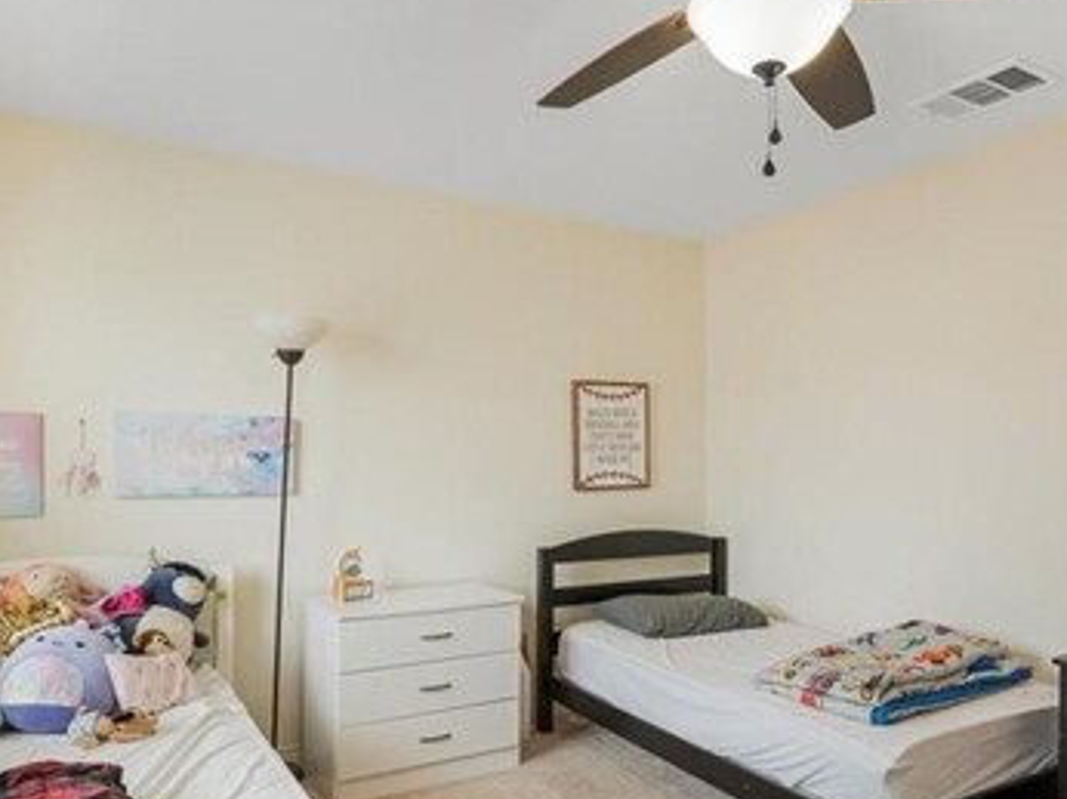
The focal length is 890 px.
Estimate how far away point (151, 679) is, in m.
2.627
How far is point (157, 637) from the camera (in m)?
2.910
